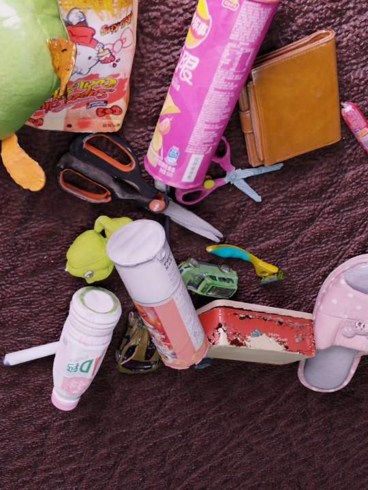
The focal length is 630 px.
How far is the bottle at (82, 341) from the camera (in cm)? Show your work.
Endpoints: (102, 288), (62, 410)
Actual size ≈ 17.8 cm
Size in the image = √((102 - 62)² + (410 - 288)²) = 128 px
Distance = focal length · actual size / size in the image = 630 · 17.8 / 128 = 87.6 cm
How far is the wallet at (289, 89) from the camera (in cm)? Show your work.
Endpoints: (334, 31), (251, 165)
Actual size ≈ 16.7 cm
Size in the image = √((334 - 251)² + (165 - 31)²) = 158 px
Distance = focal length · actual size / size in the image = 630 · 16.7 / 158 = 66.6 cm
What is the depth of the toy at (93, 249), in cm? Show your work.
Endpoints: (113, 217), (87, 283)
Actual size ≈ 8.7 cm
Size in the image = √((113 - 87)² + (283 - 217)²) = 71 px
Distance = focal length · actual size / size in the image = 630 · 8.7 / 71 = 77.2 cm
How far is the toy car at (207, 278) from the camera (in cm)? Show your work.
Endpoints: (178, 269), (238, 282)
Actual size ≈ 8.2 cm
Size in the image = √((238 - 178)² + (282 - 269)²) = 61 px
Distance = focal length · actual size / size in the image = 630 · 8.2 / 61 = 84.7 cm
